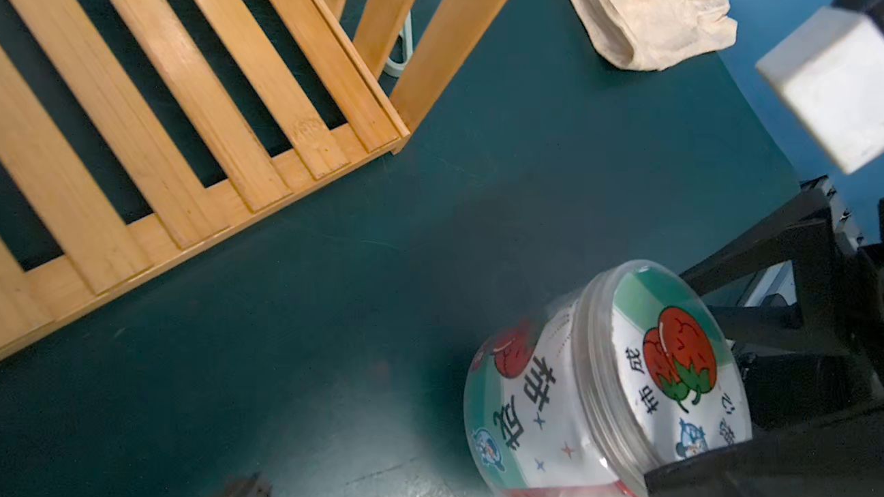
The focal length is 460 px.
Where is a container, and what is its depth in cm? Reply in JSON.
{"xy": [603, 392], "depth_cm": 14.9}
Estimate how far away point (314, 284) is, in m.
0.217
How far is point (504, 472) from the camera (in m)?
0.184
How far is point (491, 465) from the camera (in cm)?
18.9
